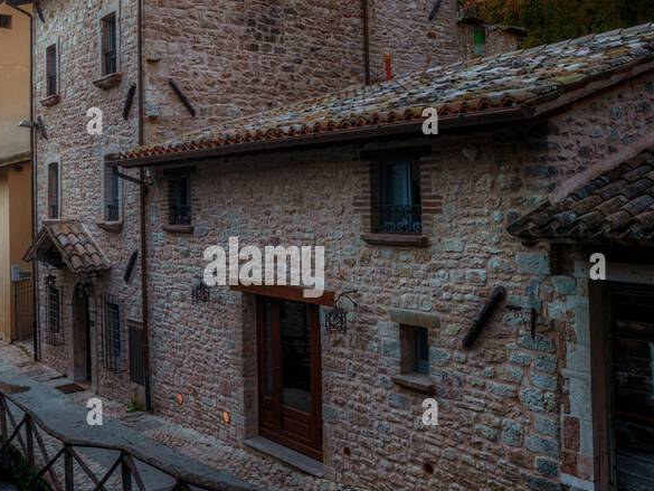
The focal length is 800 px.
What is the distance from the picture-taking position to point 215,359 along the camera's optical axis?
12040mm

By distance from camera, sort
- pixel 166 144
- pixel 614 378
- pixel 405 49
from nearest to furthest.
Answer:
pixel 614 378
pixel 166 144
pixel 405 49

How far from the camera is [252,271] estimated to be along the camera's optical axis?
1116cm

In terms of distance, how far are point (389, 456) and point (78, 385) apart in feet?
28.7

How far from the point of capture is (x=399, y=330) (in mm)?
8988

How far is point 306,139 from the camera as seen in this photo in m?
9.45

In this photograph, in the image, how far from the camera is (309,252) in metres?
10.2

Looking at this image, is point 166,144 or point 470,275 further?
point 166,144

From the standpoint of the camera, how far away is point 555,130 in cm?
756

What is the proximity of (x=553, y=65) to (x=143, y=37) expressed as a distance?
24.5 feet

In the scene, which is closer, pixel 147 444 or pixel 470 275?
pixel 470 275

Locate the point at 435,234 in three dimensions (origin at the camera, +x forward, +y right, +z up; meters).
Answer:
(8.56, 1.12, 0.10)

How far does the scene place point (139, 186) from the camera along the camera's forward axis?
13805 millimetres

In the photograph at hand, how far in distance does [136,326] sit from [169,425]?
2.04 metres

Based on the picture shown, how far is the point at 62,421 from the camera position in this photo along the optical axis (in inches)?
513

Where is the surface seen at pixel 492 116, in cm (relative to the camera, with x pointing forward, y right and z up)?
(737, 144, 112)

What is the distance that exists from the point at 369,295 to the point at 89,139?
8.50 m

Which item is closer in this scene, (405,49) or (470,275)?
(470,275)

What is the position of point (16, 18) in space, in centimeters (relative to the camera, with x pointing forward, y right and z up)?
(2233, -869, 629)

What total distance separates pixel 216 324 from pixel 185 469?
242 centimetres

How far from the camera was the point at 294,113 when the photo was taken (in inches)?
466

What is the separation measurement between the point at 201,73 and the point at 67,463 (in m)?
7.77

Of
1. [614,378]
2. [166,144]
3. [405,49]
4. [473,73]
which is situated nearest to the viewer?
[614,378]
